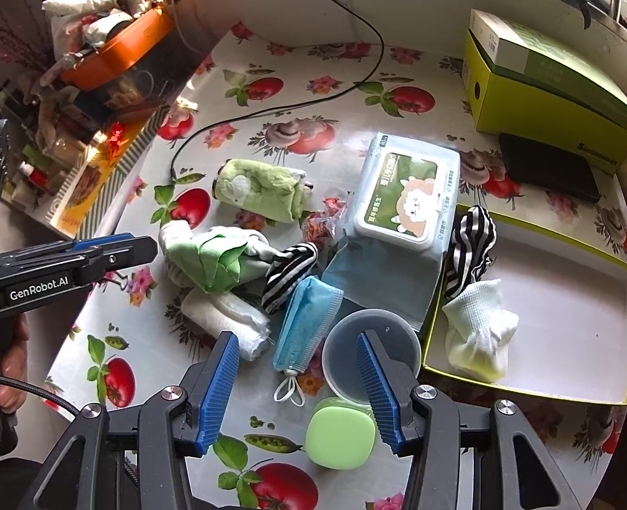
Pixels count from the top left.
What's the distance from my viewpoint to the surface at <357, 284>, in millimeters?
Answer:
236
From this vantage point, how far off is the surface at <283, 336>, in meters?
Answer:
0.23
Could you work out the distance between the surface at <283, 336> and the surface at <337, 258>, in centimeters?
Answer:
8
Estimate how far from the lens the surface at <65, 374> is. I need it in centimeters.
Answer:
29
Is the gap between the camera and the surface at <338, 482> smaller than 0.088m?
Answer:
no
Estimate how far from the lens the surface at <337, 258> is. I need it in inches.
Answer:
9
